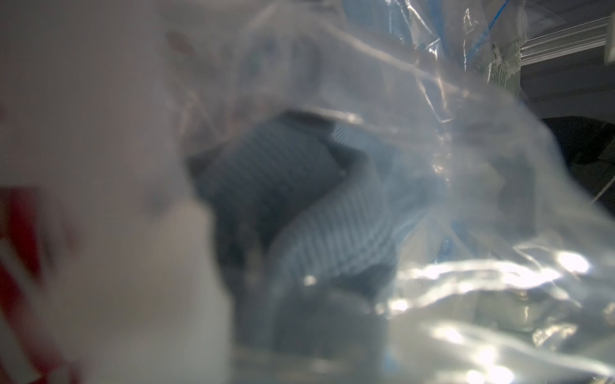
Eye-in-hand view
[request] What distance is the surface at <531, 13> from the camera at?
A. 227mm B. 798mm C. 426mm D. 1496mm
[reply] C
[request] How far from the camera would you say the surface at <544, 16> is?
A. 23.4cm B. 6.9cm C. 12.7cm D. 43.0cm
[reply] D
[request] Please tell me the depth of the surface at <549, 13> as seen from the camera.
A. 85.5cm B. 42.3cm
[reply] B
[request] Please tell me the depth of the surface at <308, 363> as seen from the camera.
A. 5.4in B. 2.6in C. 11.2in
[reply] B
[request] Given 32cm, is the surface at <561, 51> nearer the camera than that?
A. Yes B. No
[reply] B
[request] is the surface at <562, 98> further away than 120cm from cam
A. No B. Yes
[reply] A
